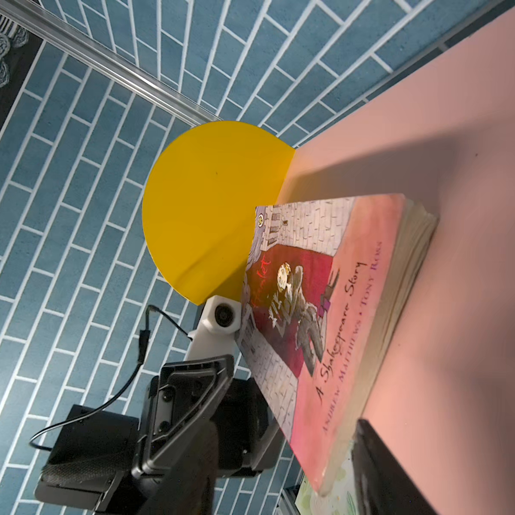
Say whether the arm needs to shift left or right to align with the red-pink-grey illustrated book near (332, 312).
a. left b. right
b
